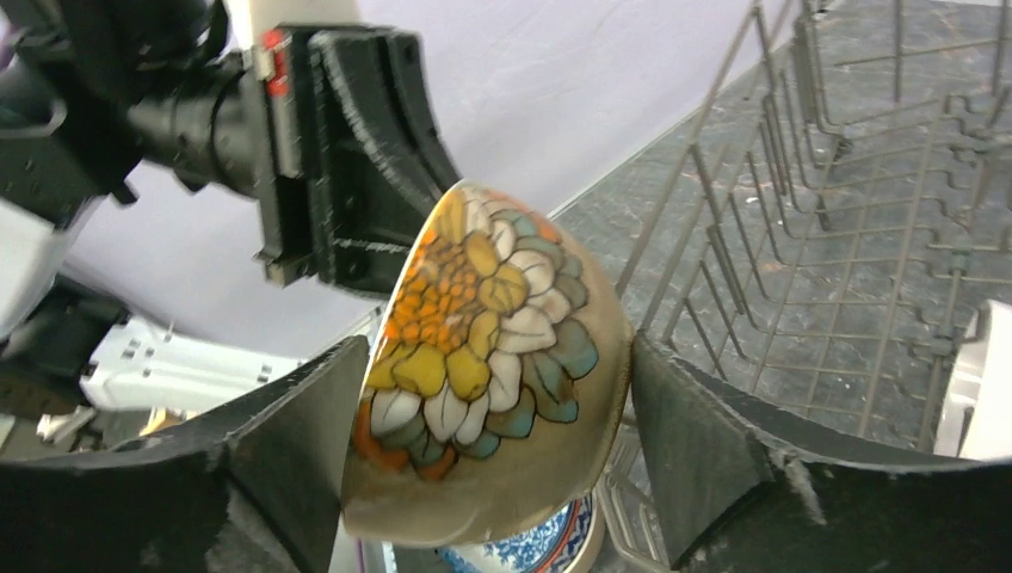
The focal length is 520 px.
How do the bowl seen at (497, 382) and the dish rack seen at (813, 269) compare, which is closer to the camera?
The bowl is nearer the lens.
